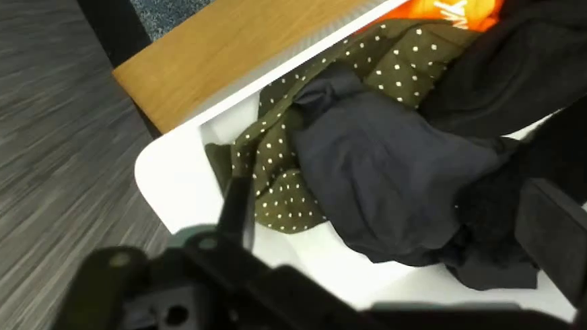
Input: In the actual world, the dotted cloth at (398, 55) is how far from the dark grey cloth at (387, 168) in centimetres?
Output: Best guess: 9.8 centimeters.
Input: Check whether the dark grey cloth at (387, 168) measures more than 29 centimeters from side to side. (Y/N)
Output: N.
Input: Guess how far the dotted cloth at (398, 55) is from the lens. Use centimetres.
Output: It's about 39.0 centimeters away.
